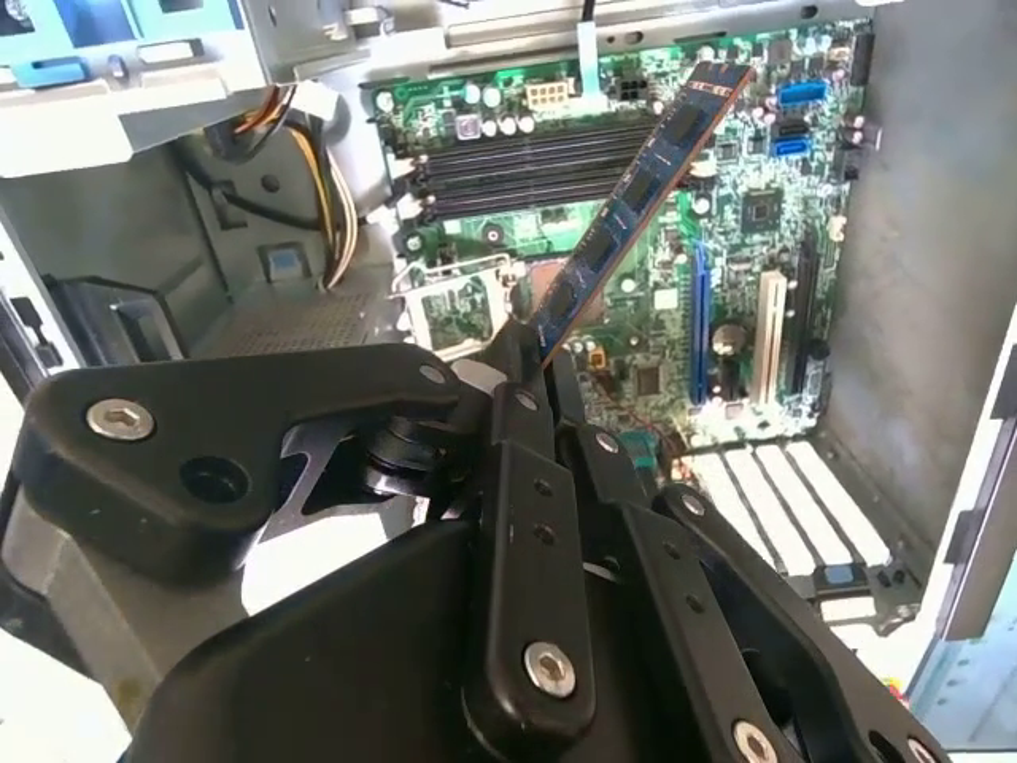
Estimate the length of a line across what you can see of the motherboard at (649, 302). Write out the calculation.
Real size ≈ 23.5 cm
Opposite edges: (619, 55), (670, 462)
Size in the image = √((670 - 619)² + (462 - 55)²) = 410 px
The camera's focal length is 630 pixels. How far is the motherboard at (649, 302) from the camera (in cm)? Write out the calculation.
Depth = focal length · real size / size in the image = 630 · 23.5 / 410 = 36.1 cm
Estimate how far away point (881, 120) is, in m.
0.303
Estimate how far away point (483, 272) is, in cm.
34.4
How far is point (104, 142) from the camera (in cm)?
17.9
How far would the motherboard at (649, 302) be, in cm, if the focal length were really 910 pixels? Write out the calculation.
Depth = focal length · real size / size in the image = 910 · 23.5 / 410 = 52.2 cm
